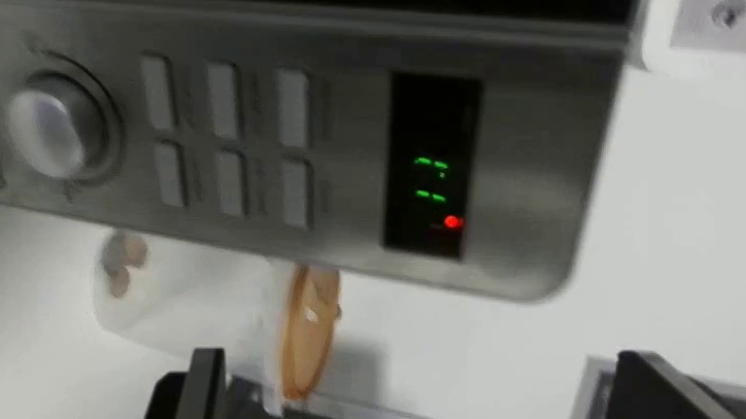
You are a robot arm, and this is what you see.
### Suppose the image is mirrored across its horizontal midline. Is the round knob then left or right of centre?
left

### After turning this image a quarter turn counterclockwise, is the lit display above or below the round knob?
above

